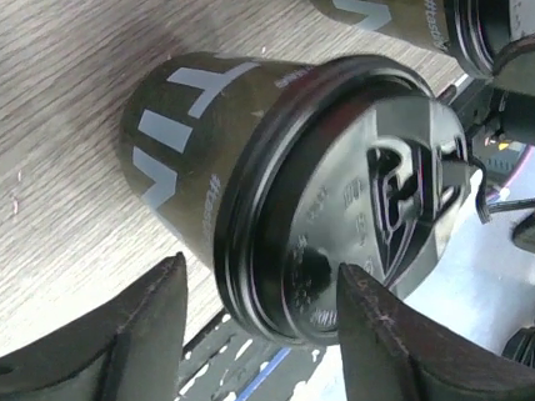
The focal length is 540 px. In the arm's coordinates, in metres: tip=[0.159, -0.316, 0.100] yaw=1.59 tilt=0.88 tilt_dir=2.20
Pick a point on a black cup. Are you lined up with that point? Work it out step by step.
Black cup: at (293, 161)
Where the gripper would land if lowered vertically: (259, 267)
Gap right in the image ≈ 0.000 m
Gap up in the image ≈ 0.034 m
Image right, in the arm's axes = (cos(yaw), sin(yaw)) = (cos(1.59), sin(1.59)) = (-0.019, 1.000)
Image up, in the arm's axes = (-sin(yaw), cos(yaw)) = (-1.000, -0.019)
Move = gap right * image right + gap up * image up = 0.000 * (-0.019, 1.000) + 0.034 * (-1.000, -0.019) = (-0.034, -0.001) m
Target = tip + move = (0.159, -0.316) + (-0.034, -0.001) = (0.125, -0.317) m
Distance to move = sqrt((-0.034)^2 + (-0.001)^2) = 0.034 m
Lined up (within 0.02 m)? 0.034 >= 0.02, so no
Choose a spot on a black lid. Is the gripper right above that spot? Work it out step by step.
Black lid: at (351, 199)
Where the gripper would land if lowered vertically: (259, 267)
Gap right in the image ≈ 0.015 m
Gap up in the image ≈ 0.022 m
Image right, in the arm's axes = (cos(yaw), sin(yaw)) = (cos(1.59), sin(1.59)) = (-0.019, 1.000)
Image up, in the arm's axes = (-sin(yaw), cos(yaw)) = (-1.000, -0.019)
Move = gap right * image right + gap up * image up = 0.015 * (-0.019, 1.000) + 0.022 * (-1.000, -0.019) = (-0.022, 0.015) m
Target = tip + move = (0.159, -0.316) + (-0.022, 0.015) = (0.137, -0.301) m
Distance to move = sqrt((-0.022)^2 + 0.015^2) = 0.027 m
Lined up (within 0.02 m)? 0.027 >= 0.02, so no
